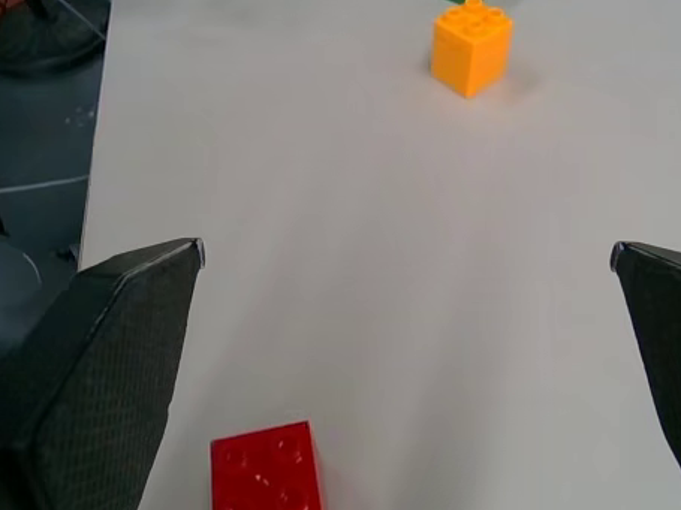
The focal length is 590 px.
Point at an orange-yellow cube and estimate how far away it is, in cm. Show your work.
Location: (472, 32)
Edges: (435, 41), (507, 53)
Size in the image = sqrt((507 - 435)**2 + (53 - 41)**2) = 73 px
Real size ~ 4.0 cm
Distance = focal length * real size / size in the image = 590 * 4.0 / 73 = 32.3 cm
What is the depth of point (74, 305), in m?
0.067
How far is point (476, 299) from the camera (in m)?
0.245
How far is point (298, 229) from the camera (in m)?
0.274
